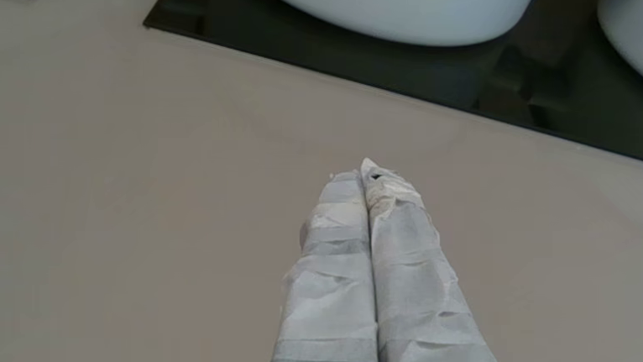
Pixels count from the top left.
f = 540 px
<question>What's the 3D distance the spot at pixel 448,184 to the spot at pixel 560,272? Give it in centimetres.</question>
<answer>8.2</answer>
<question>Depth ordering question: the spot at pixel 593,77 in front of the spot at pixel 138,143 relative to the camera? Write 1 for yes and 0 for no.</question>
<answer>0</answer>
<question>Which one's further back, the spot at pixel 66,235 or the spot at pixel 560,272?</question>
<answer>spot at pixel 560,272</answer>
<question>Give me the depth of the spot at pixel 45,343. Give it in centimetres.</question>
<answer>22.1</answer>
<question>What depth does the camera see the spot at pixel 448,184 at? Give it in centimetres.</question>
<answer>33.5</answer>
